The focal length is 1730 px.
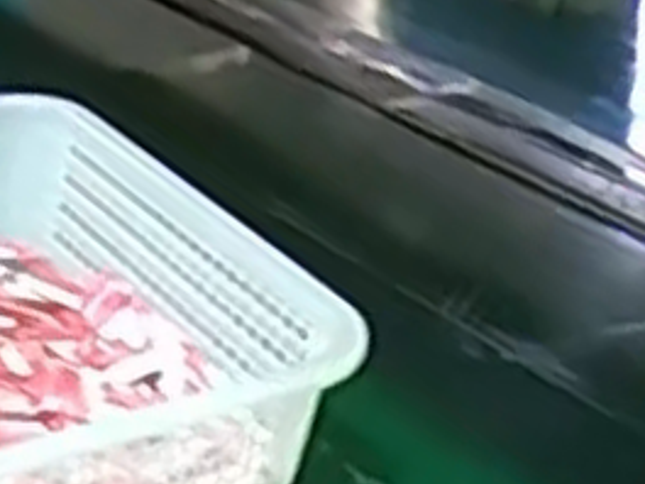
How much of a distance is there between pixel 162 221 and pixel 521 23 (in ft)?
3.601

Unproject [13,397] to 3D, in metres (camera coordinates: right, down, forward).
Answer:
(-0.138, 0.069, 0.768)

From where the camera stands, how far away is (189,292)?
847 millimetres

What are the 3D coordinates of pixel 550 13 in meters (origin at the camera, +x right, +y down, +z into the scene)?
(0.249, -0.249, 1.919)

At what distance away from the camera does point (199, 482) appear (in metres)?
0.707

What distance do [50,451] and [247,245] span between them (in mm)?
186

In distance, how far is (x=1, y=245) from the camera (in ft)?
3.190

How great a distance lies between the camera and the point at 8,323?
0.816 m

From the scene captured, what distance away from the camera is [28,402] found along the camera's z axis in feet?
2.509

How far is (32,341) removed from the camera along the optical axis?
0.806 meters

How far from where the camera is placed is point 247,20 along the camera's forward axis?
150.7 cm

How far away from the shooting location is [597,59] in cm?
192.8

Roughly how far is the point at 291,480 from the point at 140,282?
17.4cm

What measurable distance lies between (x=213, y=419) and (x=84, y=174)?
0.278 metres

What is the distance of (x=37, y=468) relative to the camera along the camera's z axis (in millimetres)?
651

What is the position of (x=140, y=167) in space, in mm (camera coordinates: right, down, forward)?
(-96, -39, 912)
